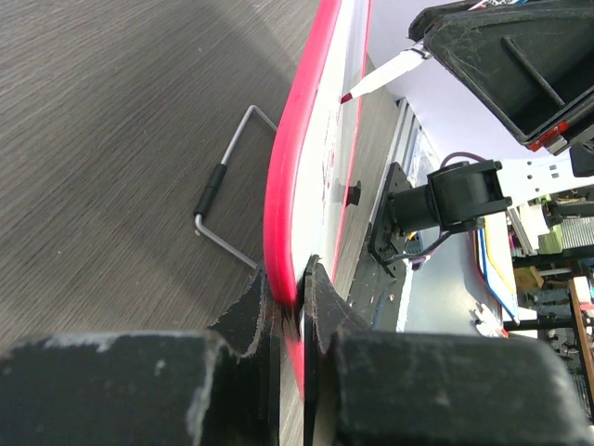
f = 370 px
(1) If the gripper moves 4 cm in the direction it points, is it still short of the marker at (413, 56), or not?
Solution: Yes
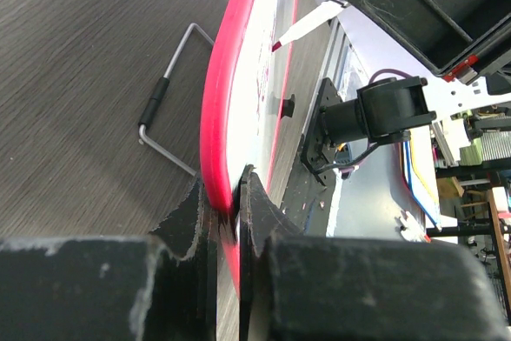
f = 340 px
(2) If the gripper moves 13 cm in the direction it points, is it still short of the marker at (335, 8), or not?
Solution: No
